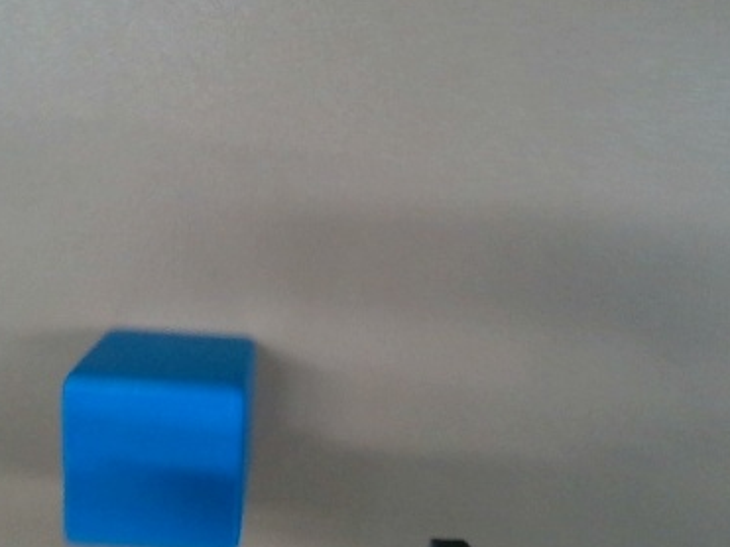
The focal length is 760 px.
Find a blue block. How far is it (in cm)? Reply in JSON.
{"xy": [154, 404], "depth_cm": 20.1}
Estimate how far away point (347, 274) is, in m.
0.239
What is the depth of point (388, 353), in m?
0.243
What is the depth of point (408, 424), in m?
0.248
